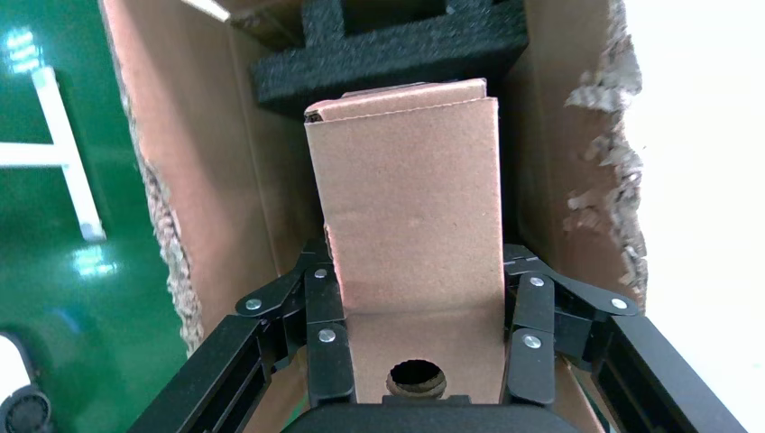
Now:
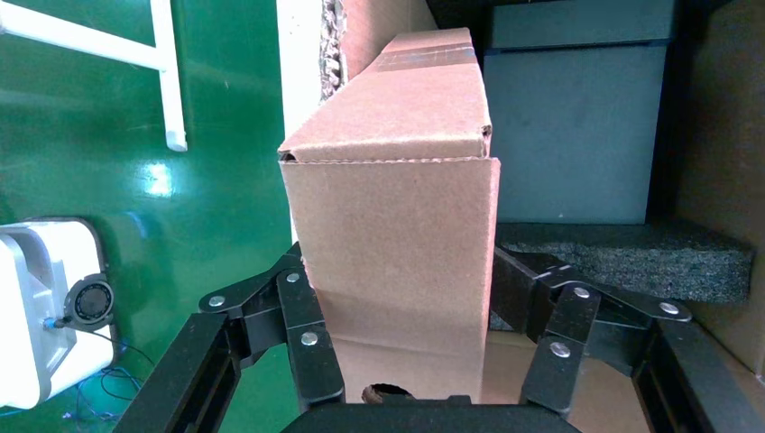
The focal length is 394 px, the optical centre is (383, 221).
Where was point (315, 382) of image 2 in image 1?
on the gripper
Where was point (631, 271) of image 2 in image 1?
hidden
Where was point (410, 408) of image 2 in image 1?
on the gripper
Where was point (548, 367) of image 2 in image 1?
on the gripper
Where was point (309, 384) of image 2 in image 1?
on the gripper
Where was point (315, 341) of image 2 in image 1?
on the gripper
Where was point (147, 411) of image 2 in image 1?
on the gripper
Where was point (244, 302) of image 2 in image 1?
on the gripper
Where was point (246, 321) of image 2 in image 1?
on the gripper
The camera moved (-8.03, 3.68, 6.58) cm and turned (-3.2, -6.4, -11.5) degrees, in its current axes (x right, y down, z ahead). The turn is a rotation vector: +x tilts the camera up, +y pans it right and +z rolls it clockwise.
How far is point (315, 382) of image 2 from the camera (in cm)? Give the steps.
In image 1: it moves with the camera, so can't triangulate
Depth ≈ 8.5 cm
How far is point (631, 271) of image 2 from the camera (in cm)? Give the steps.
In image 1: hidden, so can't triangulate
Depth ≈ 27.8 cm
